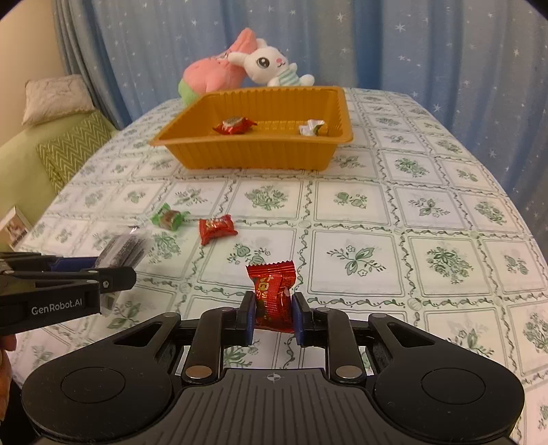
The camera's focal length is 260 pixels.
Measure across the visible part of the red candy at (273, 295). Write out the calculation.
Physical span ≈ 3.9 cm
Opposite edges: (270, 263), (277, 331)
Span in the image = √((277 - 270)² + (331 - 263)²) = 68 px
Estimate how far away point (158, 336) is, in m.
0.07
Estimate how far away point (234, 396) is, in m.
0.05
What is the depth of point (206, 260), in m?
0.25
